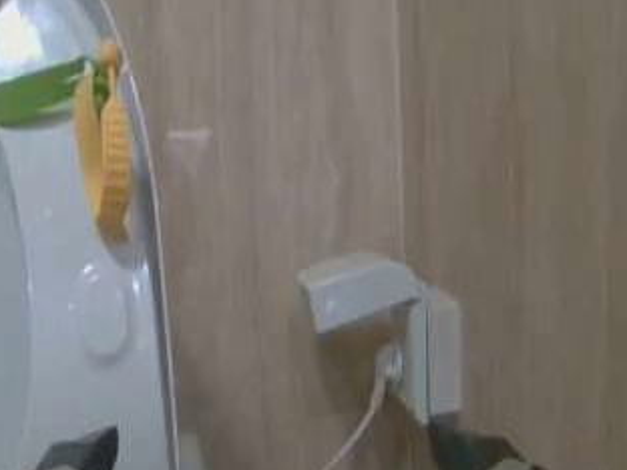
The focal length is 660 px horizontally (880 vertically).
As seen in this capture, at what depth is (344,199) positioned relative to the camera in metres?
0.82

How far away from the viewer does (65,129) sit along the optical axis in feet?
1.41

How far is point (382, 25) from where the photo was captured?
0.83 m

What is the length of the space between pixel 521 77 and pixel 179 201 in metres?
0.41

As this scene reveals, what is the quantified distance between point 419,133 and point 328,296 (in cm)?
20.3

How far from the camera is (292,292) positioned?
811 mm

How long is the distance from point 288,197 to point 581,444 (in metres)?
0.41

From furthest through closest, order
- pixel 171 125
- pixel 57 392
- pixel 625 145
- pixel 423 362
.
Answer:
1. pixel 171 125
2. pixel 423 362
3. pixel 625 145
4. pixel 57 392

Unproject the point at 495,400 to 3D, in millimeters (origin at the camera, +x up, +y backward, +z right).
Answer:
(-116, -627, 168)

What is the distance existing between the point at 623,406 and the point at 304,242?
0.43 meters

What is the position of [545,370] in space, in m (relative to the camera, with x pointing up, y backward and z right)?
(-0.083, -0.547, 0.187)

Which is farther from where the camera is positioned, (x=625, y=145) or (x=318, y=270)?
(x=318, y=270)

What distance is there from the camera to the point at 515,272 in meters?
0.58

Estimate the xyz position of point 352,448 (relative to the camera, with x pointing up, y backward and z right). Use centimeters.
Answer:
(-19.7, -80.9, 4.6)

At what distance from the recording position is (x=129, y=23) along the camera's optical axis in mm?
763

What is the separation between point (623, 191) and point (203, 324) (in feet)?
1.62

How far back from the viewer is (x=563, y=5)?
503 mm

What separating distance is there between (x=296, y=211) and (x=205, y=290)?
0.13 metres

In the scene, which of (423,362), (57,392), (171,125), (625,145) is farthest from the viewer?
(171,125)

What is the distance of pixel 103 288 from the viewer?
0.41 meters

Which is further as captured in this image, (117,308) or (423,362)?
(423,362)

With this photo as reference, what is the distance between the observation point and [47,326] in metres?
0.40

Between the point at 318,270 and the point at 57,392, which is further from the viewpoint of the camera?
the point at 318,270
